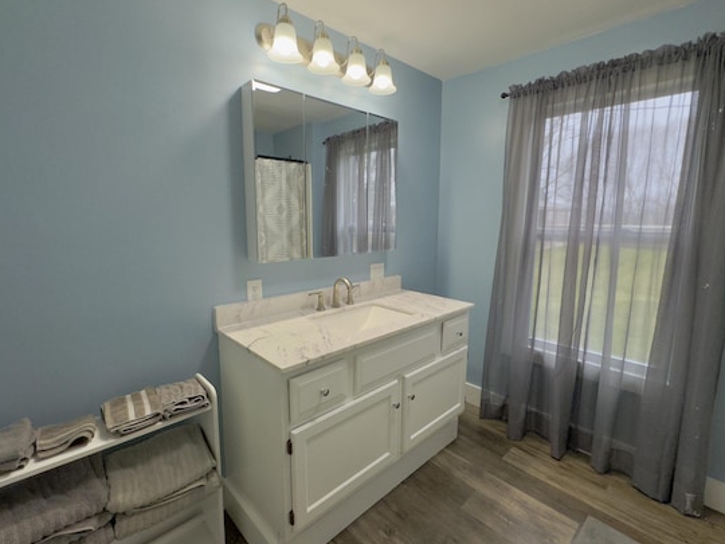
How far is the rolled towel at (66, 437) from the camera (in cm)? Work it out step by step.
Opposite edges: (34, 446), (96, 425)
True size: about 21.0 cm
Size in the image = sqrt((96 - 34)^2 + (446 - 425)^2) = 65 px
Focal length: about 340 px
Depth = focal length * true size / size in the image = 340 * 21.0 / 65 = 109.8 cm
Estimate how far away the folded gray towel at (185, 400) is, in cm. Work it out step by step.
Opposite edges: (159, 404), (205, 390)
True size: about 18.6 cm
Size in the image = sqrt((205 - 159)^2 + (404 - 390)^2) = 48 px
Depth = focal length * true size / size in the image = 340 * 18.6 / 48 = 131.8 cm
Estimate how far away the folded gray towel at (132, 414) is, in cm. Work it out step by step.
Opposite edges: (103, 421), (161, 403)
True size: about 21.3 cm
Size in the image = sqrt((161 - 103)^2 + (421 - 403)^2) = 61 px
Depth = focal length * true size / size in the image = 340 * 21.3 / 61 = 118.7 cm
